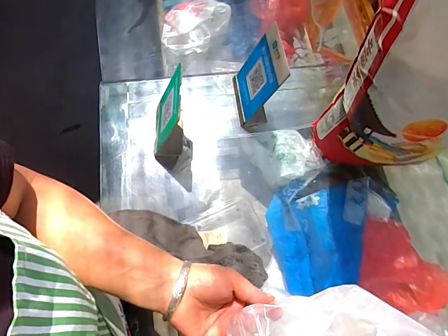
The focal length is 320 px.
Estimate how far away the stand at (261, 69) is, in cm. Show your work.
Edges: (275, 22), (247, 130)
Physical size ≈ 21.7 cm
Size in the image = √((275 - 247)² + (130 - 22)²) = 112 px
Distance from the camera = focal length · physical size / size in the image = 320 · 21.7 / 112 = 62.0 cm
